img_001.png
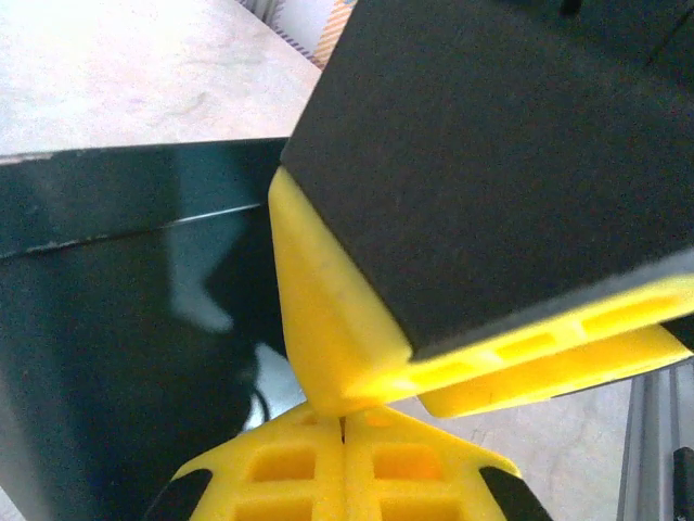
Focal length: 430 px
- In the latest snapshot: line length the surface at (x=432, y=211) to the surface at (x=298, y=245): 22 millimetres
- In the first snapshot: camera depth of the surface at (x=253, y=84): 464 millimetres
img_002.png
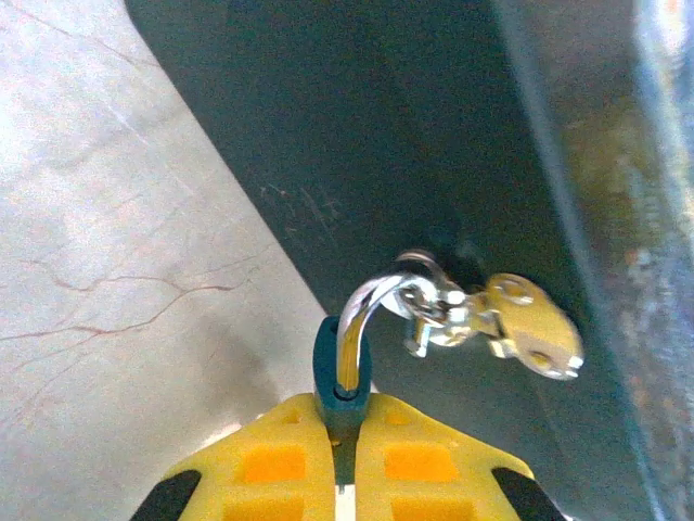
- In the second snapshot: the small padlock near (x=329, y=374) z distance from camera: 81 millimetres
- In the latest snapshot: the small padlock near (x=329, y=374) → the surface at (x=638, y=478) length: 66 millimetres
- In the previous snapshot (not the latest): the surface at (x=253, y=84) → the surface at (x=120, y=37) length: 131 millimetres
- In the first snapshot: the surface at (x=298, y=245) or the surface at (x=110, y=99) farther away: the surface at (x=110, y=99)
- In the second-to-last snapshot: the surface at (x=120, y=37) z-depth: 403 millimetres
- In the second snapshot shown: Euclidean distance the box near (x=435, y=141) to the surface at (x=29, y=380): 83 millimetres
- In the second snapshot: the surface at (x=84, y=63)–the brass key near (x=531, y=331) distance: 97 millimetres
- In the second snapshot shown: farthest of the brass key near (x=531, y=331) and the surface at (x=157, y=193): the surface at (x=157, y=193)
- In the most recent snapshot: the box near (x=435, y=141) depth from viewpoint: 62 millimetres
